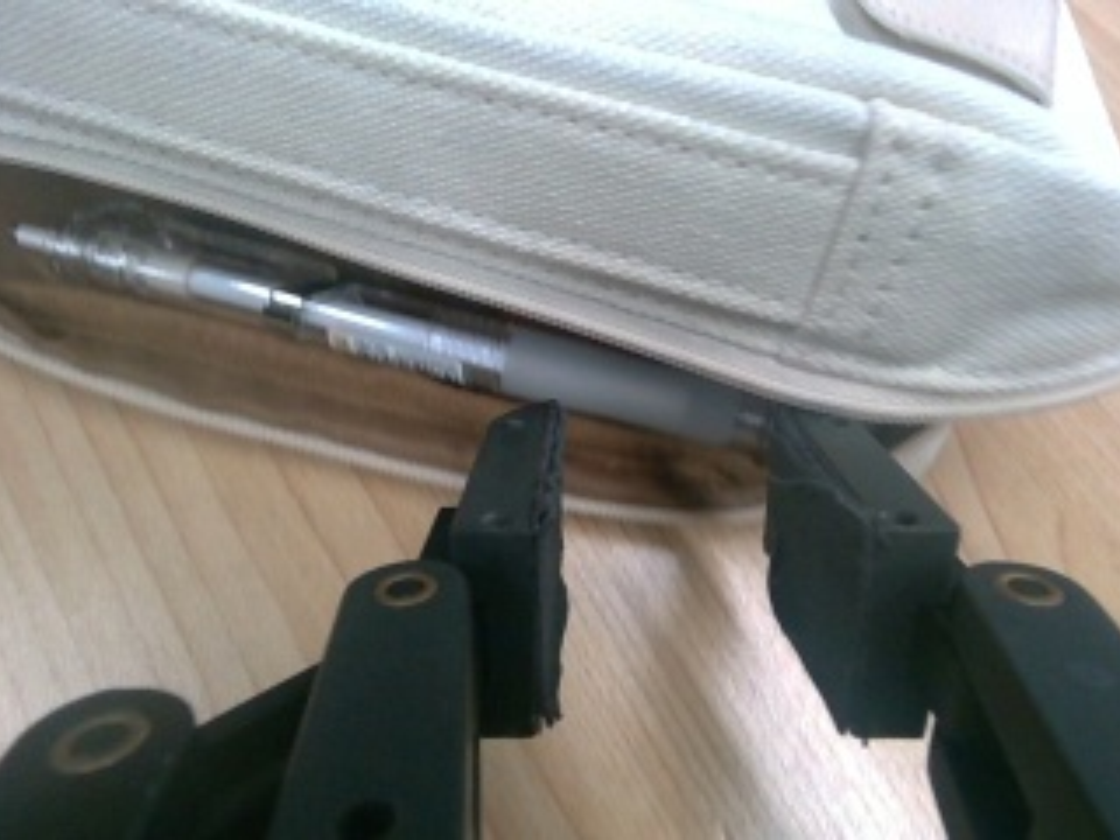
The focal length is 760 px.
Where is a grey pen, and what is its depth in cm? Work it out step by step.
Pixel: (484, 355)
Endpoints: (377, 359), (394, 298)
Size in the image = √((394 - 377)² + (359 - 298)²) = 63 px
Physical size ≈ 1.1 cm
Distance from the camera = focal length · physical size / size in the image = 760 · 1.1 / 63 = 13.3 cm
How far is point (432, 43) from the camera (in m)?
0.09
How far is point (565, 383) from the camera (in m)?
0.12
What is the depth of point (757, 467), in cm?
13.5
